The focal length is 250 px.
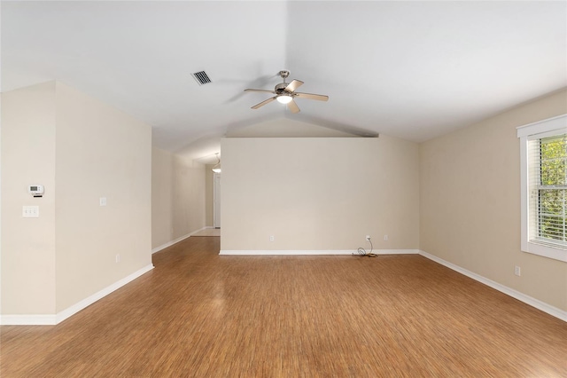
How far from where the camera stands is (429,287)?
12.2ft

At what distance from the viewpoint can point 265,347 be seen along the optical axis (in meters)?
2.28

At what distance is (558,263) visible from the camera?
279 cm

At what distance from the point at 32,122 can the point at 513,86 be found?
5291 mm

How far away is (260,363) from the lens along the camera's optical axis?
2.06 m

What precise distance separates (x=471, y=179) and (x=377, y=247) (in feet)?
7.73

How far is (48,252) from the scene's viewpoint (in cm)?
268

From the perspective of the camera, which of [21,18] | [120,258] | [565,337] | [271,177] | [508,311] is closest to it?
[21,18]

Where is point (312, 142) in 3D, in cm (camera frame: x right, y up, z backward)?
(66, 106, -576)

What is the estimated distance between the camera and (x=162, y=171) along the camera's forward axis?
20.5 feet

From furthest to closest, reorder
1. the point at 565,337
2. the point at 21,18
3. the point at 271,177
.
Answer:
the point at 271,177, the point at 565,337, the point at 21,18

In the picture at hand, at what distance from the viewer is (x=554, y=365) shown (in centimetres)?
202

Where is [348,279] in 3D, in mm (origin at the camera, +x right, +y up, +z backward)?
(1042, -1453, -4039)

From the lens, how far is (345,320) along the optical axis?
2.74m

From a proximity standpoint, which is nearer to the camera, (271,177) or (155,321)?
(155,321)

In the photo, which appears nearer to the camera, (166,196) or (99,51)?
(99,51)

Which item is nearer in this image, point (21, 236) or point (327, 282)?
point (21, 236)

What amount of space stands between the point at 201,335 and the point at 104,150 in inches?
108

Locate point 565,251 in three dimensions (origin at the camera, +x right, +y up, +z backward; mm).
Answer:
(3029, -670, -2709)

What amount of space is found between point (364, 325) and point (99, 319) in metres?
2.89

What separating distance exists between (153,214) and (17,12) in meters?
4.53

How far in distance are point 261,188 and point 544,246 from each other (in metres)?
4.56

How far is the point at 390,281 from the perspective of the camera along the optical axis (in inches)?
156
